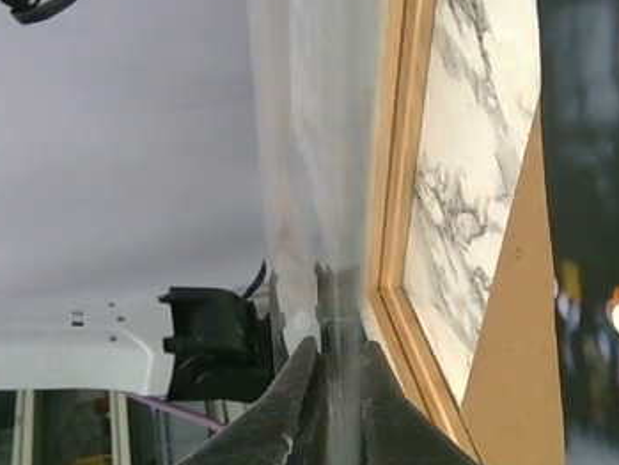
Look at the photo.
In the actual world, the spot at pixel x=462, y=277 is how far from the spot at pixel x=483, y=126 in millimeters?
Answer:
77 millimeters
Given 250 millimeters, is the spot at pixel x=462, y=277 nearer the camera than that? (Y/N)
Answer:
N
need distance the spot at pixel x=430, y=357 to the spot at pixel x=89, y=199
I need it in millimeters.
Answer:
538 millimeters
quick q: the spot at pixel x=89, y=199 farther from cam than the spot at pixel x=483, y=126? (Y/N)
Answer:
Y
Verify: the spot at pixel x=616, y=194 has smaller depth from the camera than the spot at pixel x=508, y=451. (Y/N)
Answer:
Y
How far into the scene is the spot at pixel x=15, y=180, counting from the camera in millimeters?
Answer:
763 millimeters
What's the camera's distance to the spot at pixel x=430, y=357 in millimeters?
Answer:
377 millimeters
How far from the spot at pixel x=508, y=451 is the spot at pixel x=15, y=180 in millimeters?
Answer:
636 millimeters
